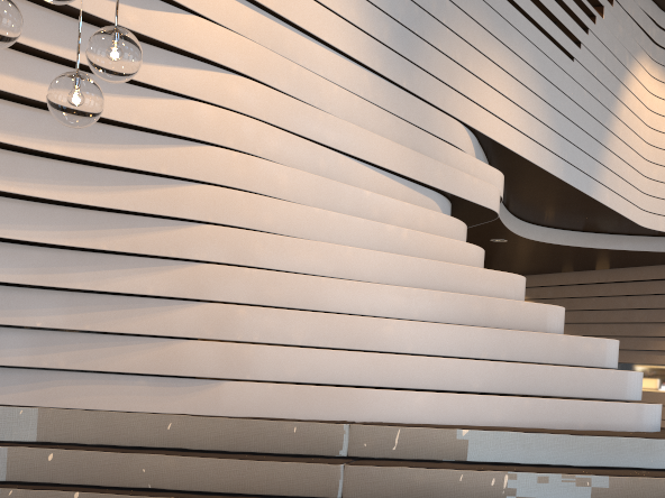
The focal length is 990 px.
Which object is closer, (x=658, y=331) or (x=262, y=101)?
(x=262, y=101)

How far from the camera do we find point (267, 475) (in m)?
4.44

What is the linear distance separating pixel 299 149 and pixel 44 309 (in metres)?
1.55

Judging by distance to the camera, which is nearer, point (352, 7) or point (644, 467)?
point (644, 467)

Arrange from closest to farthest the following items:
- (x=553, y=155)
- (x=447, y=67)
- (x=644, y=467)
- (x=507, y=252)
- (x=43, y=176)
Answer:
(x=43, y=176)
(x=644, y=467)
(x=447, y=67)
(x=553, y=155)
(x=507, y=252)

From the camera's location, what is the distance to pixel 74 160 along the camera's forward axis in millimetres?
4369

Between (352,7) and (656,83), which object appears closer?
(352,7)

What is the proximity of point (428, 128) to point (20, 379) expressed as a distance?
3.15 meters

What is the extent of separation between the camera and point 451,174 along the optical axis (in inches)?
258

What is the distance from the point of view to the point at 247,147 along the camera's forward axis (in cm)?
483

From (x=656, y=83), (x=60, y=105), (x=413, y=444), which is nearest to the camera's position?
(x=60, y=105)

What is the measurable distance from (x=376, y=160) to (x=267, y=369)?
1630 mm

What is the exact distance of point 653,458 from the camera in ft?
16.6

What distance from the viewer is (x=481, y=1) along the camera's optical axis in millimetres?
7120

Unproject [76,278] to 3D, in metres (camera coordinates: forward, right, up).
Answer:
(4.42, -1.13, -0.13)

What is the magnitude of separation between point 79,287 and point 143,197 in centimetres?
49

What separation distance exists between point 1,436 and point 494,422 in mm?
2429

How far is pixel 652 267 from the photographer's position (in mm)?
12774

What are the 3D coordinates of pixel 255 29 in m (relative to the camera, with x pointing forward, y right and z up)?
(4.93, -0.37, 1.04)

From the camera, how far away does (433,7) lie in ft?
21.3

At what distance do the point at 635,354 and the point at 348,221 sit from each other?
29.5ft

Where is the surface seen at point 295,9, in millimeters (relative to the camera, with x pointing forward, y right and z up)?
(5181, -182, 1192)

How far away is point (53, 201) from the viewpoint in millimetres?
4348
